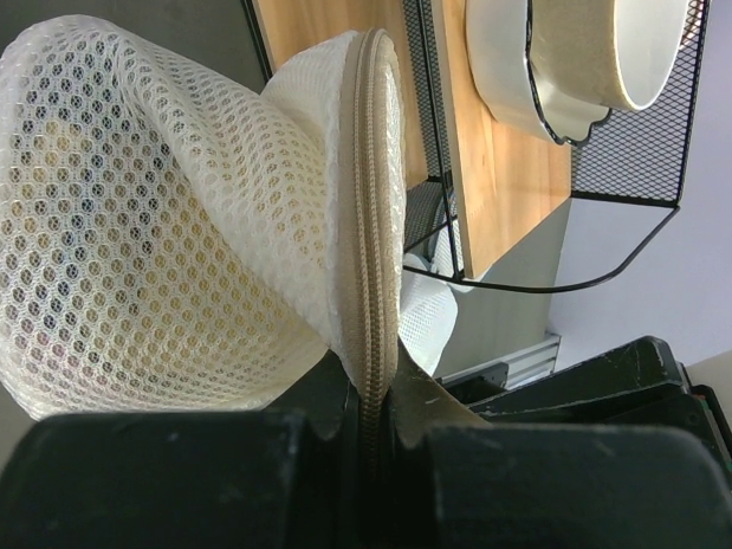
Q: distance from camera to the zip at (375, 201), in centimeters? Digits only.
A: 8.9
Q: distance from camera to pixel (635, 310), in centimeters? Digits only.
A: 80.9
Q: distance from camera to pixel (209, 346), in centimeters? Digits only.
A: 14.8
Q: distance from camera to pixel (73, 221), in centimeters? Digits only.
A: 13.5
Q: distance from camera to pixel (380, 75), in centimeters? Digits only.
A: 9.9
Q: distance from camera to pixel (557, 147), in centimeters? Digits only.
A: 35.8
